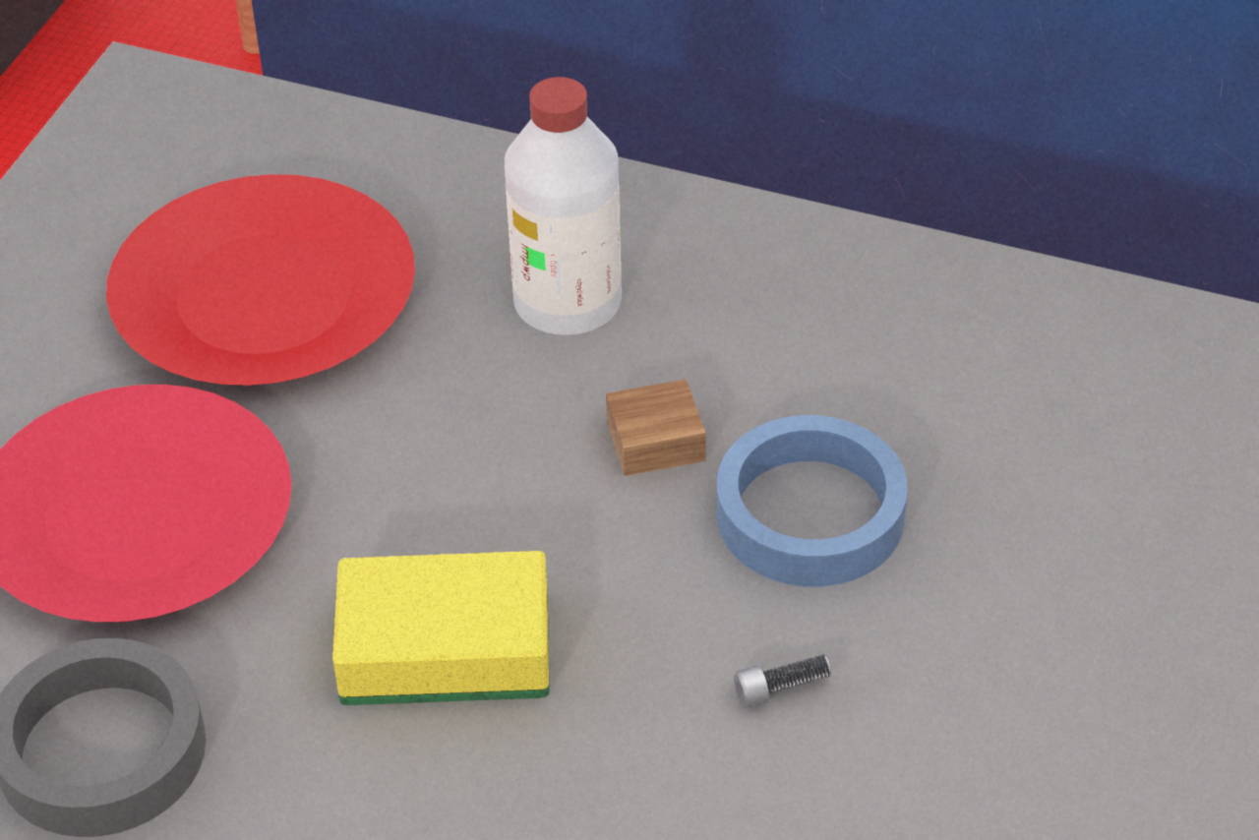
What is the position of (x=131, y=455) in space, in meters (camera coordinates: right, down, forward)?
(-0.265, 0.019, 1.365)

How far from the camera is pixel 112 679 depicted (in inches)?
49.52

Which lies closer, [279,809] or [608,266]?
[279,809]

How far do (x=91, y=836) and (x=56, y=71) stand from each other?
1.526 meters

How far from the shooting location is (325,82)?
1.854m

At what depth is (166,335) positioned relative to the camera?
1419 mm

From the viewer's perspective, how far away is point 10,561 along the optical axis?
1304mm

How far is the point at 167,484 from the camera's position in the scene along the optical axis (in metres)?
1.351

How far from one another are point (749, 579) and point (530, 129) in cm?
26.6

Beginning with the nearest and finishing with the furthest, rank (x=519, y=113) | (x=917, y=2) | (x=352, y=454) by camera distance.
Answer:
1. (x=352, y=454)
2. (x=917, y=2)
3. (x=519, y=113)

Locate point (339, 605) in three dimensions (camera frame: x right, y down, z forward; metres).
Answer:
(-0.141, 0.090, 1.251)

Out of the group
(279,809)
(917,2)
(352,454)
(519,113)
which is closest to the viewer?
(279,809)

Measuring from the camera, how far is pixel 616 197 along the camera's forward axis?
1.384 m

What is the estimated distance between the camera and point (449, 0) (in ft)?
5.761

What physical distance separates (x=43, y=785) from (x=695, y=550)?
0.347m

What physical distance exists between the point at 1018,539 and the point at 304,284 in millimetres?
430

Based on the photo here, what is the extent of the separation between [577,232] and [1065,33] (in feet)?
1.297

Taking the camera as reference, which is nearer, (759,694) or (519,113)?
(759,694)

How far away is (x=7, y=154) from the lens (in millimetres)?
2500

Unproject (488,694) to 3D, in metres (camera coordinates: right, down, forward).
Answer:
(-0.069, 0.134, 1.250)

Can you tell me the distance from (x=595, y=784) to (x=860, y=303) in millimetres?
359

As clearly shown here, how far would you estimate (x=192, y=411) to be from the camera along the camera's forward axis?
1375mm

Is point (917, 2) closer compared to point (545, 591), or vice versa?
point (545, 591)
